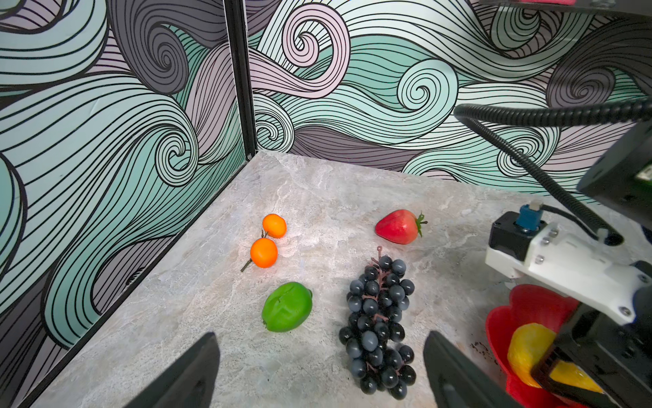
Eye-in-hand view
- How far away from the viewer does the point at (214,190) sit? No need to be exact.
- Approx. 57 cm
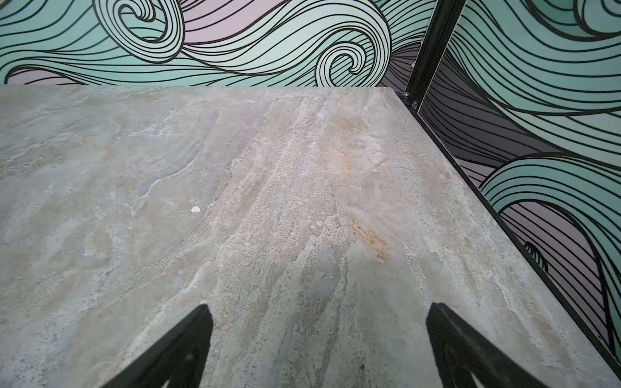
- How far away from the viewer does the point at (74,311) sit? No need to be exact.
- Approx. 15 cm
